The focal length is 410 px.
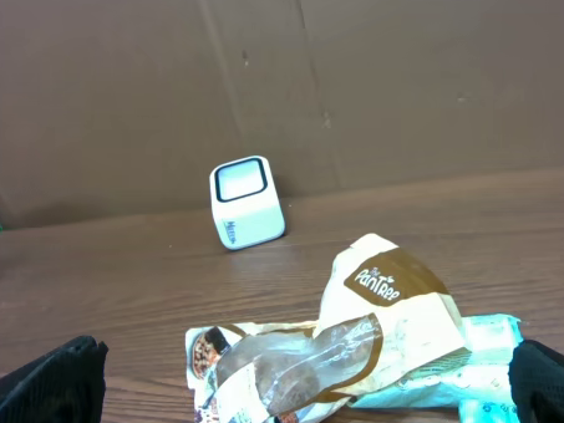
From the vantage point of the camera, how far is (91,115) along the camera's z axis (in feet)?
2.449

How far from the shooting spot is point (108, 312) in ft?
1.652

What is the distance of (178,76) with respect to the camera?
0.651 m

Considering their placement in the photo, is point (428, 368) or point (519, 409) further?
point (428, 368)

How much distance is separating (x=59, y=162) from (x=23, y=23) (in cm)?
25.2

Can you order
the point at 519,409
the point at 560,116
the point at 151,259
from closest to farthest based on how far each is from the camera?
the point at 519,409 < the point at 560,116 < the point at 151,259

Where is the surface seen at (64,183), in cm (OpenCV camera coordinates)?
(-43.8, -5.7, 85.3)

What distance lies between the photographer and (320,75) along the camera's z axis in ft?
1.887

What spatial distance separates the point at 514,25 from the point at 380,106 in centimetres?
19.2

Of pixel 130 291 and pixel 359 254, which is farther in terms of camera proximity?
pixel 130 291

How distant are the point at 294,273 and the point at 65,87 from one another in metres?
0.553

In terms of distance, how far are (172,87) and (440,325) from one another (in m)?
0.560

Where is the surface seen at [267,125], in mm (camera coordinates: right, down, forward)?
(-22, -136, 641)

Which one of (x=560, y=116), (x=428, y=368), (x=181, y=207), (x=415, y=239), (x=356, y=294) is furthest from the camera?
(x=181, y=207)

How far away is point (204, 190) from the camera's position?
2.443 feet

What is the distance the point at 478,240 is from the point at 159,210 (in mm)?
587

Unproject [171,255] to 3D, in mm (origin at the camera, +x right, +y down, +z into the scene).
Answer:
(-159, 64, 601)

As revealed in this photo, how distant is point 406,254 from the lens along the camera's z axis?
0.342 m

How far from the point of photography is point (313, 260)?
19.10 inches

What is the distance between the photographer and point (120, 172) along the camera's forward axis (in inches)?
31.10

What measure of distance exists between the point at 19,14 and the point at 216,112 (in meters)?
0.363

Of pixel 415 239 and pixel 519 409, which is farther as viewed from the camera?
pixel 415 239

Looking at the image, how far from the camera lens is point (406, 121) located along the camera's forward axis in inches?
22.31
